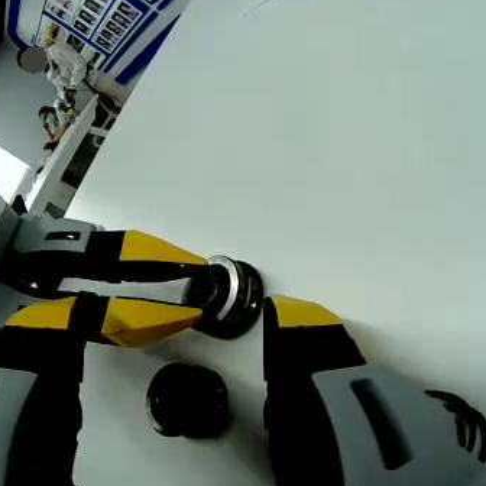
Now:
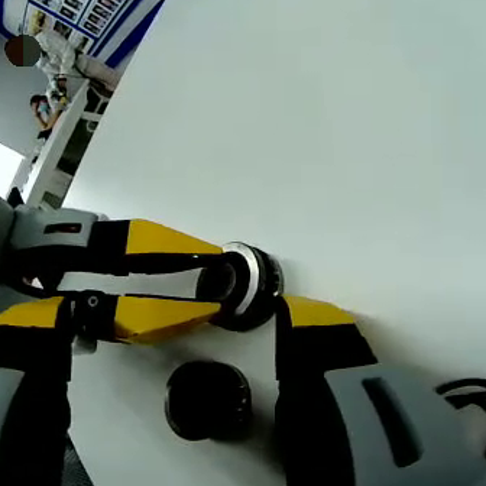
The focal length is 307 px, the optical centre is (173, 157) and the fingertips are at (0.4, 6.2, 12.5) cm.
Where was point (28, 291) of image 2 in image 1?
[29, 291]
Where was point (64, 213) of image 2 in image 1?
[65, 222]
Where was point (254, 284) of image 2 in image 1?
[233, 294]
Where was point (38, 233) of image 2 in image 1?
[39, 239]
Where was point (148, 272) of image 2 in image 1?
[138, 281]
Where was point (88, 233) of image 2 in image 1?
[86, 241]
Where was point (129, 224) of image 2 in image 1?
[124, 235]
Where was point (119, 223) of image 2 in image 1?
[115, 233]
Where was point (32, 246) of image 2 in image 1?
[33, 250]
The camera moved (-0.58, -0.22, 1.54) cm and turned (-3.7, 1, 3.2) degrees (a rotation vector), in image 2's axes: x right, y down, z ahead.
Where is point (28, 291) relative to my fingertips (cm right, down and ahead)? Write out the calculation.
Match in image 1: (29, 291)
Lens distortion: too large to triangulate
Estimated depth ~ 15.0 cm
Right of the camera ~ -8.4 cm
Down from the camera ~ 7.7 cm
Offset = (right, down, depth) - fingertips = (-8.4, 7.7, 15.0) - (0.4, 6.2, 12.5) = (-8.8, 1.5, 2.5) cm
Between the fingers? no
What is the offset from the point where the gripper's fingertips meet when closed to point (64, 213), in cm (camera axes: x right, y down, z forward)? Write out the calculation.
Match in image 1: (65, 222)
Lens distortion: small
Corrected for the turn = (65, 222) rotated by (3.7, -1, -3.2) degrees = (64, 208)
Parallax in y = 208 - 213 = -5 px, too small to triangulate
Estimated depth ~ 16.6 cm
Right of the camera ~ -6.3 cm
Down from the camera ~ 3.2 cm
Offset = (right, down, depth) - fingertips = (-6.3, 3.2, 16.6) - (0.4, 6.2, 12.5) = (-6.7, -3.0, 4.1) cm
Between the fingers? no
